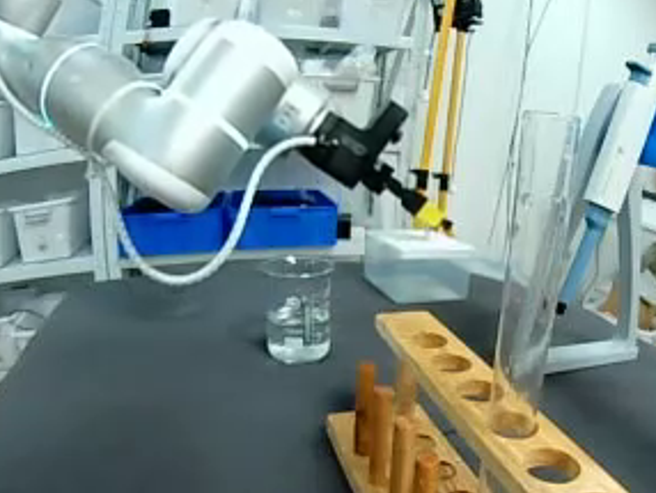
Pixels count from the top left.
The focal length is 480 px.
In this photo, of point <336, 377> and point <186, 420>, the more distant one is point <336, 377>.
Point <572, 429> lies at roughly 304 millimetres from the camera.
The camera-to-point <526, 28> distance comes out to 2421 millimetres.
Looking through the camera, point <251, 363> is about 427 millimetres away.
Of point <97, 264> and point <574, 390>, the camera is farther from point <97, 264>.
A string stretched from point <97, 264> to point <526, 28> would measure 2438 millimetres.
